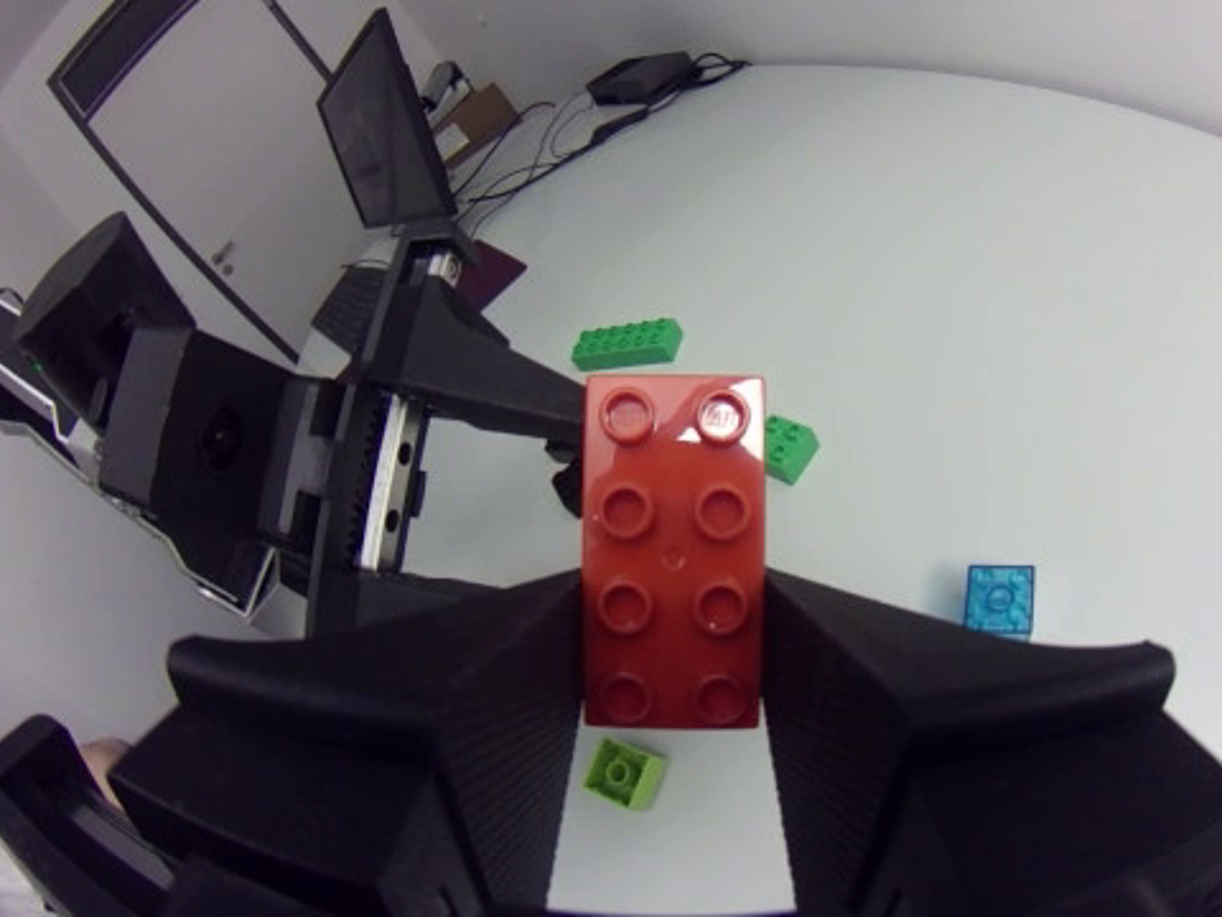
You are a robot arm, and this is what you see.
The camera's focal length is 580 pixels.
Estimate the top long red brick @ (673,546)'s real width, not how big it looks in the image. 1.2 in
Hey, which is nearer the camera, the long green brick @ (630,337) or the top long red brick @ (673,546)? the top long red brick
